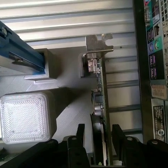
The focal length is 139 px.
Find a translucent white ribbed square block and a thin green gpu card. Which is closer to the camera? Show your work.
Translucent white ribbed square block: pixel (25, 117), depth ~ 7.5 cm
Thin green gpu card: pixel (102, 87), depth ~ 13.8 cm
Comparison: 7.5 < 13.8
Closer to the camera: translucent white ribbed square block
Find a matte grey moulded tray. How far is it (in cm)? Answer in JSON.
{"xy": [69, 75], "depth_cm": 21.8}
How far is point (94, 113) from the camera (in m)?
0.16
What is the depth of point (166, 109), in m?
0.20
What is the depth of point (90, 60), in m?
0.14
